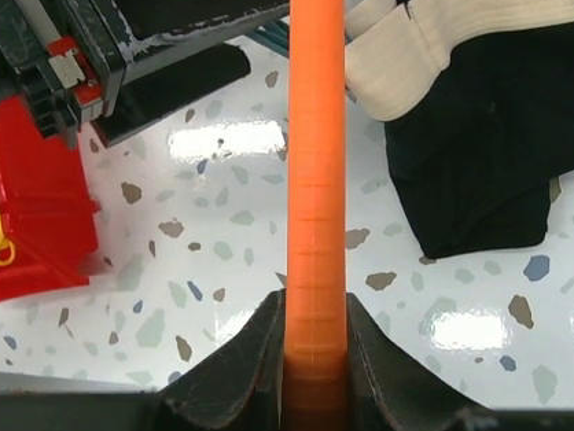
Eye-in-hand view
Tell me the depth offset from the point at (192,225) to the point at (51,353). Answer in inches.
2.4in

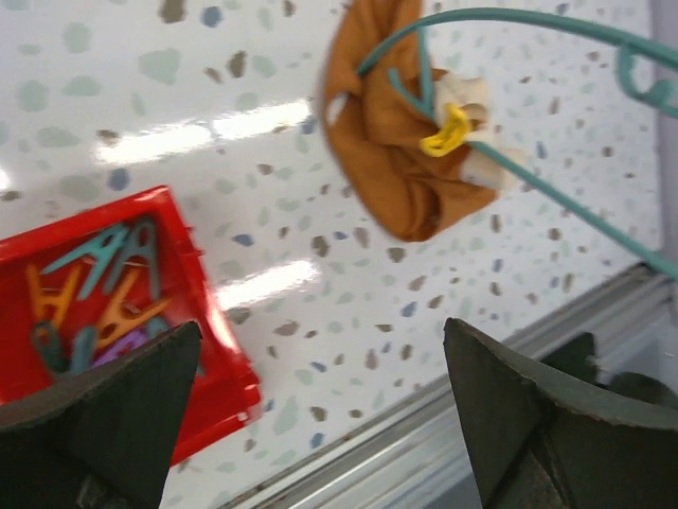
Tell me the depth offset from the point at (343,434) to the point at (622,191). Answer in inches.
6.2in

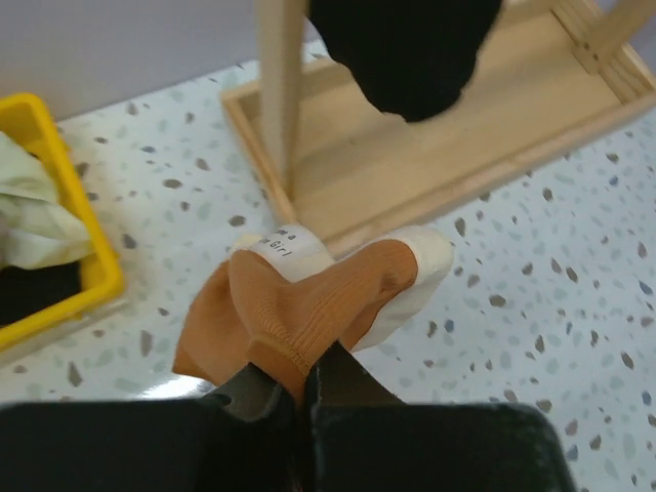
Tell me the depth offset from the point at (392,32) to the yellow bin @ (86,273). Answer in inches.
6.4in

